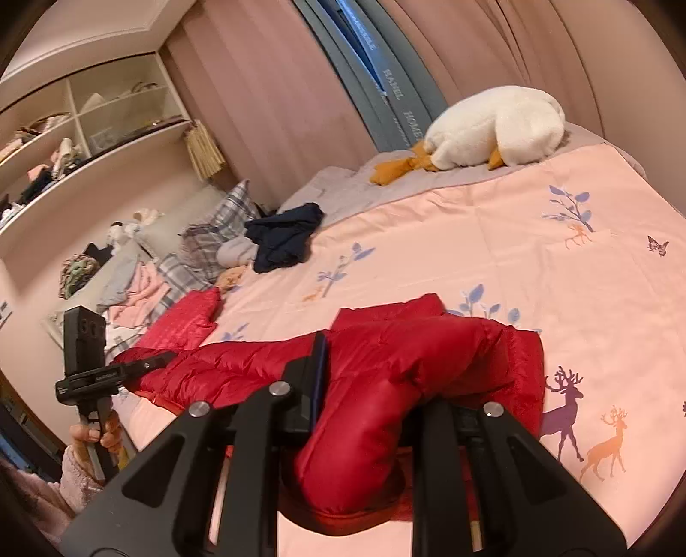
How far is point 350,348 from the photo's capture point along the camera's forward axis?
0.314ft

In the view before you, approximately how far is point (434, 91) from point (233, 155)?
1.37 meters

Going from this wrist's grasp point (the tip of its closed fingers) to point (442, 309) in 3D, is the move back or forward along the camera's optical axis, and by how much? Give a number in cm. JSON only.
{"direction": "forward", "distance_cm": 24.2}

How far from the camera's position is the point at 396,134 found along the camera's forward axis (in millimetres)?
1258

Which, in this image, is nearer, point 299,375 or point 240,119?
point 299,375

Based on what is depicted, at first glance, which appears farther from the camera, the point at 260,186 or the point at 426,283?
the point at 260,186

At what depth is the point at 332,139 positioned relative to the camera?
1.40m

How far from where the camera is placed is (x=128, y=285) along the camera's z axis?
2.840 ft

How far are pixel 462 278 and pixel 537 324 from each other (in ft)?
0.58

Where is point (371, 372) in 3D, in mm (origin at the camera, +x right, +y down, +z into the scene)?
(8, 30, 76)

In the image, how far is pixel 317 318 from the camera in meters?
0.57

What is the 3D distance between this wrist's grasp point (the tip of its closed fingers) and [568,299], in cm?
34.0

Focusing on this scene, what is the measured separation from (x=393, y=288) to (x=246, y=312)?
480 millimetres

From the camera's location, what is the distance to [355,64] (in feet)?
3.45

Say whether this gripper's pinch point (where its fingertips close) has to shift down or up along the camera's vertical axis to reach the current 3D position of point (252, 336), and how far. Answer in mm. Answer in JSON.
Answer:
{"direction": "down", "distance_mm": 126}

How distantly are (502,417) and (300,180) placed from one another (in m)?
1.73

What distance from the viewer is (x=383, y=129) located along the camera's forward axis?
49.52 inches

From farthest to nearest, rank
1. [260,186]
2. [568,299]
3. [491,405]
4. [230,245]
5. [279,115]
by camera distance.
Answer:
1. [260,186]
2. [279,115]
3. [230,245]
4. [568,299]
5. [491,405]

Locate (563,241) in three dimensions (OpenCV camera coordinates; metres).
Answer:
(0.390, -0.057, 0.349)

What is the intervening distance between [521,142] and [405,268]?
474mm

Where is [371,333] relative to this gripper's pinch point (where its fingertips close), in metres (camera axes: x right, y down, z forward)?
(0.010, -0.013, -0.028)

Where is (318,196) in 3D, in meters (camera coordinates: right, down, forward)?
(-0.134, -0.402, 1.352)

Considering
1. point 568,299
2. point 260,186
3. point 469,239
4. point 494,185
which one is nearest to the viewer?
point 568,299

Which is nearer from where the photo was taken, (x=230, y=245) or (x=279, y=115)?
(x=230, y=245)

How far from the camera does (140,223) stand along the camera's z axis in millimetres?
1278

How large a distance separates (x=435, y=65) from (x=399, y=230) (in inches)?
37.67

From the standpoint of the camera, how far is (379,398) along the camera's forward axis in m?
0.07
